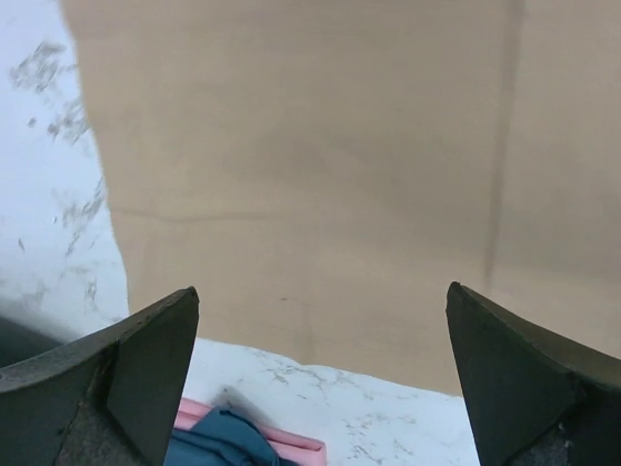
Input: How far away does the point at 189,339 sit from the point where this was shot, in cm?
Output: 14.1 centimeters or so.
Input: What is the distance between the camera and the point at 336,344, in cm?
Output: The camera is 30.0 centimeters from the point at 336,344.
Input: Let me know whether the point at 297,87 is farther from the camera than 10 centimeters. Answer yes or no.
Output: yes
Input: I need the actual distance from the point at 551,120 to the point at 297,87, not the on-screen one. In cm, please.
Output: Just about 13.0 centimeters.
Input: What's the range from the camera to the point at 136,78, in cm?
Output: Looks like 27.9 centimeters.
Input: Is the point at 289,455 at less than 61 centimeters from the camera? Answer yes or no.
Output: yes
